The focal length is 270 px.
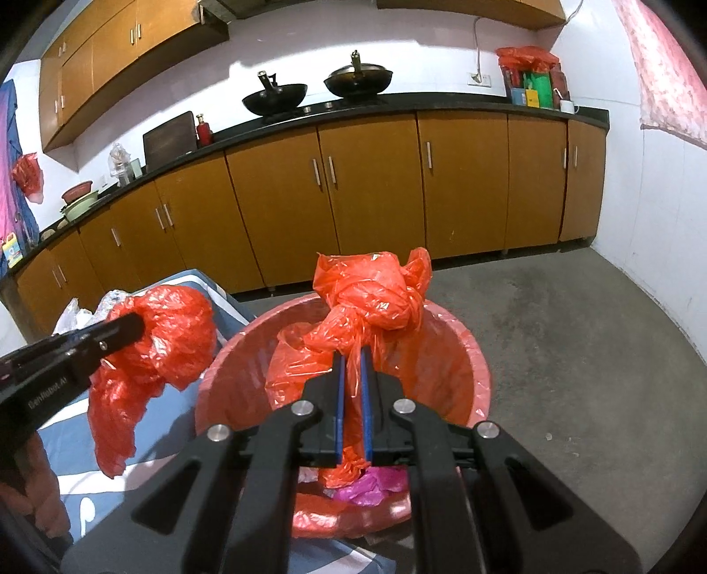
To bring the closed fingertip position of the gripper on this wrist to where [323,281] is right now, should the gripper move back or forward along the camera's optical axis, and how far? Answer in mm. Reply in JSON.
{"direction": "forward", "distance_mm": 29}

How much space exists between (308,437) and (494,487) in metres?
0.052

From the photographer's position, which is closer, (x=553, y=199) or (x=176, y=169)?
(x=176, y=169)

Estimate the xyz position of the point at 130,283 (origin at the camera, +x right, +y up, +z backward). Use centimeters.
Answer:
(-127.0, 3.3, -117.3)

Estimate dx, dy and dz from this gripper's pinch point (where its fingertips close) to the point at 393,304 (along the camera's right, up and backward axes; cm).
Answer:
(1.9, 2.9, -0.2)

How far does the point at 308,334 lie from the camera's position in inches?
5.15

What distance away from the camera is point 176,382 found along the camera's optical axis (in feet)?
0.456

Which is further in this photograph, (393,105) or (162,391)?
(393,105)

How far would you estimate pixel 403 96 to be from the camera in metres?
1.229

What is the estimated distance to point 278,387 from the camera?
12.4cm

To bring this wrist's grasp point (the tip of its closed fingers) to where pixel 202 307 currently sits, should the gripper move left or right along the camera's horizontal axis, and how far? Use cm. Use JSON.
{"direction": "left", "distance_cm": 9.8}

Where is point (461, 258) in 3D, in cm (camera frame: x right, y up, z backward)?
(54.5, 15.0, -127.2)

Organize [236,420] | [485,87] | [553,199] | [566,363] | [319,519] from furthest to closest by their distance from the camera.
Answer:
[485,87], [553,199], [566,363], [236,420], [319,519]

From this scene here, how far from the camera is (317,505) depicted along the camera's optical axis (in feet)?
0.451

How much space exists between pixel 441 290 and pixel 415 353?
2.826 feet

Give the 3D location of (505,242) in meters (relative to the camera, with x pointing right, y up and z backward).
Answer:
(0.754, 0.228, -1.165)

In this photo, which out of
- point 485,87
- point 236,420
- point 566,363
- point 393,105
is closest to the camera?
point 236,420

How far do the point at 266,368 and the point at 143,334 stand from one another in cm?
20.3

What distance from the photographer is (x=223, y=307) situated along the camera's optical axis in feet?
1.661

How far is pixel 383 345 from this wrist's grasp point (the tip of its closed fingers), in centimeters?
1.8

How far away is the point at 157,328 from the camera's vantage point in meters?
0.137

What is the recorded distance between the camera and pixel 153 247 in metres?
1.078

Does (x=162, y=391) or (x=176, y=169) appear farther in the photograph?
(x=176, y=169)

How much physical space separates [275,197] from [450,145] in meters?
0.733

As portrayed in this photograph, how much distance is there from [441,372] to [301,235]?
37.06 inches

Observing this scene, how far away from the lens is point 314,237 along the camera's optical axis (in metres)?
1.123

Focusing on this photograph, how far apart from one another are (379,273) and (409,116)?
0.982 meters
